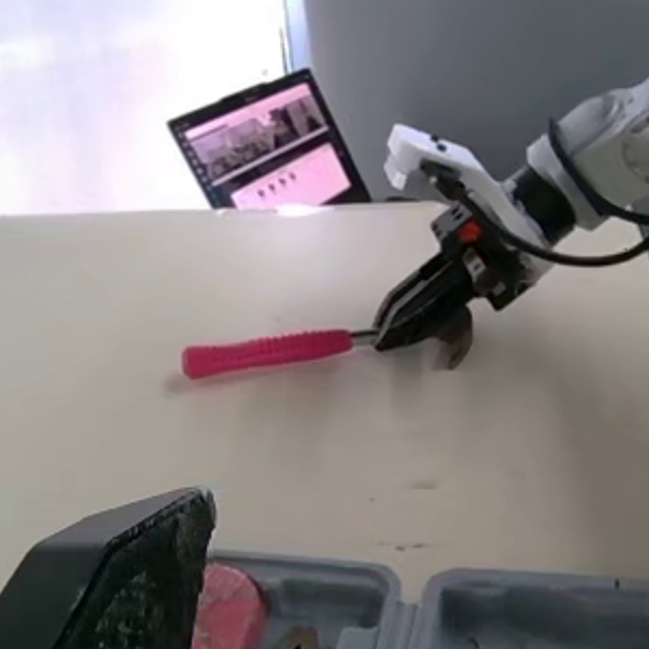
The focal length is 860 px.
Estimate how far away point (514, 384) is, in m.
0.47
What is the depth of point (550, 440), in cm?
42.5
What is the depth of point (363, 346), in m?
0.52
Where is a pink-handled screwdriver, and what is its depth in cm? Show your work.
Location: (208, 358)
Opposite edges: (181, 364), (374, 340)
Apparent size = sqrt((374 - 181)^2 + (364 - 340)^2) = 194 px
Real size: about 11.4 cm
Distance from the camera = focal length * real size / apparent size = 860 * 11.4 / 194 = 50.5 cm
